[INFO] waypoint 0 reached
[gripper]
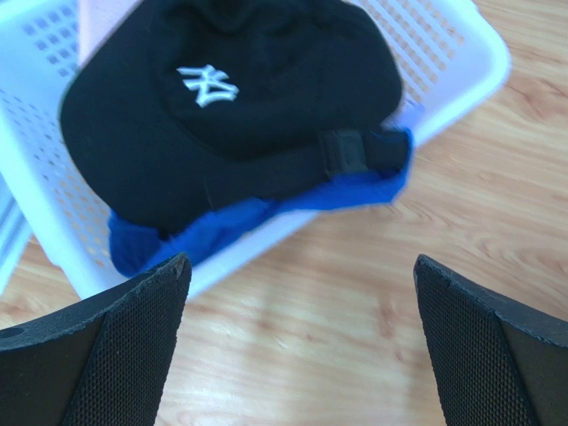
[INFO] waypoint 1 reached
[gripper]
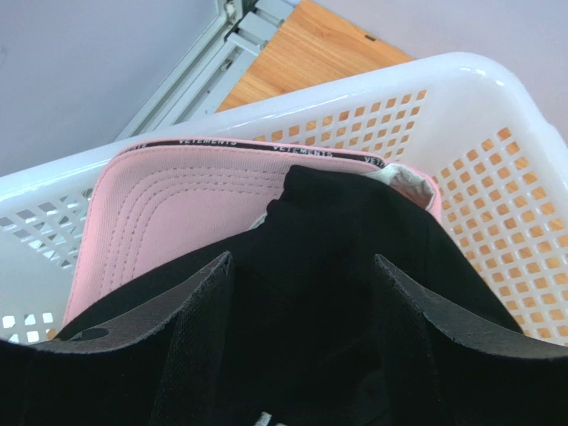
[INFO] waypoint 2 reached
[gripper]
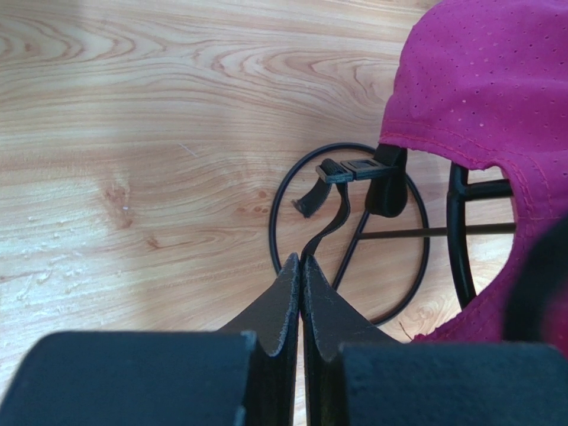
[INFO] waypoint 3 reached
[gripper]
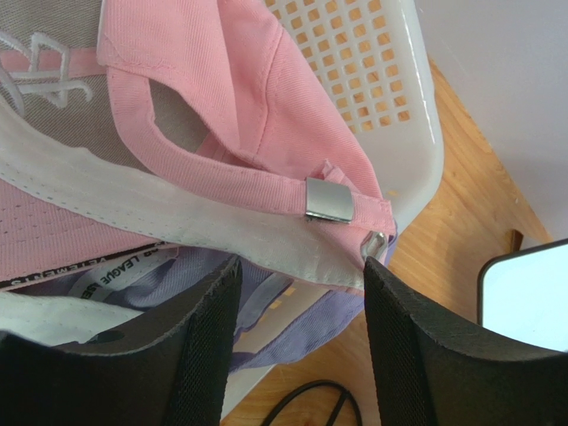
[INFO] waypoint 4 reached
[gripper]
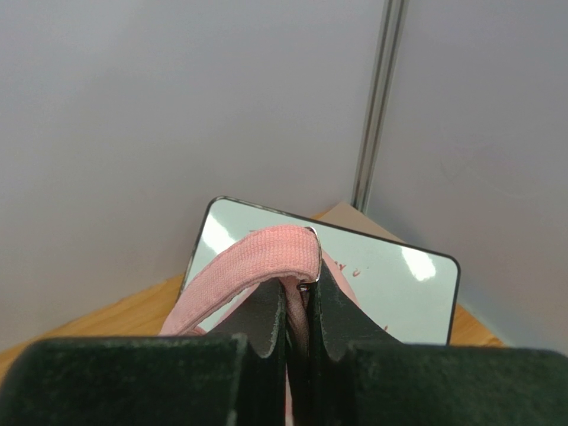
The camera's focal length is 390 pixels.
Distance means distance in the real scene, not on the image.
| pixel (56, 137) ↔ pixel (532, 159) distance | 677 millimeters |
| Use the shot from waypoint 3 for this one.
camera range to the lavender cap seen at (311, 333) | 159 millimeters |
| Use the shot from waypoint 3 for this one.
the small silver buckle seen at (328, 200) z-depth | 141 millimeters |
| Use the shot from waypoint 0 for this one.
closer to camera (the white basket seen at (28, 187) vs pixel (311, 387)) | the white basket seen at (28, 187) |
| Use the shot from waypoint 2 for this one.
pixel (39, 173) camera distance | 219 millimeters |
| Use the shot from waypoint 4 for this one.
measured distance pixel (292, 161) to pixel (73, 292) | 457 millimeters |
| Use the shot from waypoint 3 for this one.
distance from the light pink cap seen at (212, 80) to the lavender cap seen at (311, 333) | 113 millimeters |
